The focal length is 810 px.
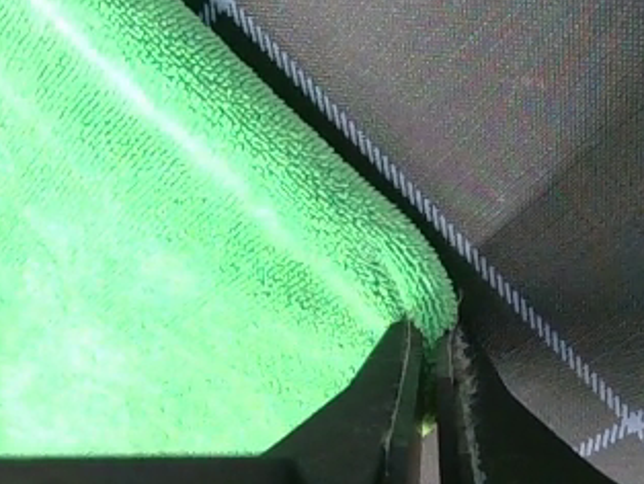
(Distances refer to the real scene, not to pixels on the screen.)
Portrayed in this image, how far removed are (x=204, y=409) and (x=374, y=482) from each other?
0.111 meters

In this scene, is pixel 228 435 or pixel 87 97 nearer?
pixel 87 97

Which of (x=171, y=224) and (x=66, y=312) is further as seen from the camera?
(x=66, y=312)

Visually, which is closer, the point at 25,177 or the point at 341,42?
the point at 341,42

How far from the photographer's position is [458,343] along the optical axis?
0.423 ft

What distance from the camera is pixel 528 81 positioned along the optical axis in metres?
0.121

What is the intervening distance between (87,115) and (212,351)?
0.172ft

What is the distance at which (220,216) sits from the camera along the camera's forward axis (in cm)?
15.3

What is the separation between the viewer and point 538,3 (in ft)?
0.378

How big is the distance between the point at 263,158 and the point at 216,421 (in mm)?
69

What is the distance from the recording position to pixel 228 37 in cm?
14.4

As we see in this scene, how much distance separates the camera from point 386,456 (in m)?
0.085

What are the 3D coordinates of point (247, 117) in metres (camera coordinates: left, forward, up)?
(0.012, 0.140, 0.021)

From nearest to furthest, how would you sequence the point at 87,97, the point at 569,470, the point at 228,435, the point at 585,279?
the point at 569,470
the point at 585,279
the point at 87,97
the point at 228,435

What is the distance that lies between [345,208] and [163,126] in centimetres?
3.6

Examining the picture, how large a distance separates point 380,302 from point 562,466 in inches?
2.48

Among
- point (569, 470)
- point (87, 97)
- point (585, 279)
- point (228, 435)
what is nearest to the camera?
point (569, 470)

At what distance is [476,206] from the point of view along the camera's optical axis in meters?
0.135

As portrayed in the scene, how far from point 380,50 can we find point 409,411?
6.1cm

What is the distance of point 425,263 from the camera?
13.8 centimetres

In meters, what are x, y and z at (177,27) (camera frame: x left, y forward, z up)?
(0.024, 0.141, 0.036)

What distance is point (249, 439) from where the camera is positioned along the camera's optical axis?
178 mm

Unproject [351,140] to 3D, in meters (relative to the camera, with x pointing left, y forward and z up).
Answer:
(-0.006, 0.141, 0.018)
